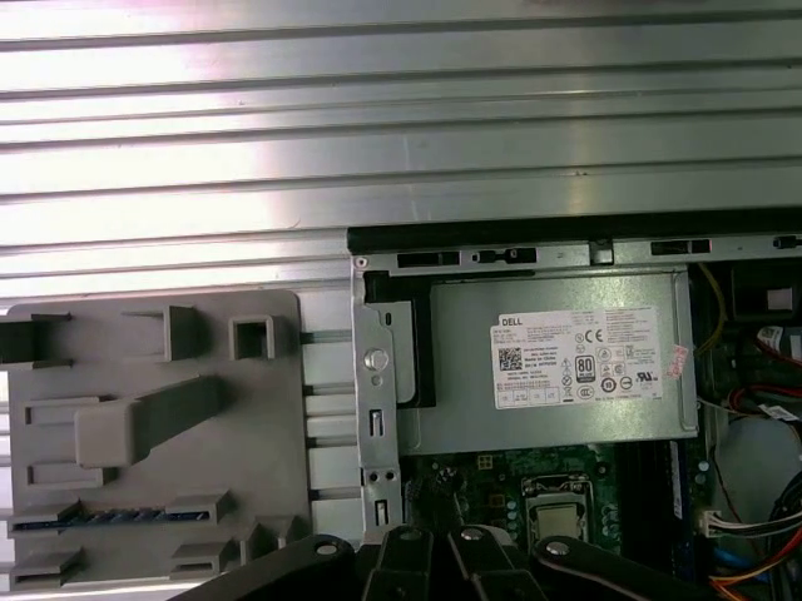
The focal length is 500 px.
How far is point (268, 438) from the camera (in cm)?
37.0
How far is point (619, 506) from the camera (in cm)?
36.2
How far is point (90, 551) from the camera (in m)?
0.36
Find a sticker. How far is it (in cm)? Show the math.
Position in the image: (555, 357)
Edge pixels: (493, 362), (658, 351)
Size in the image = sqrt((658 - 493)**2 + (362 - 351)**2) = 165 px
Real size ~ 7.6 cm
Depth = focal length * real size / size in the image = 500 * 7.6 / 165 = 23.0 cm
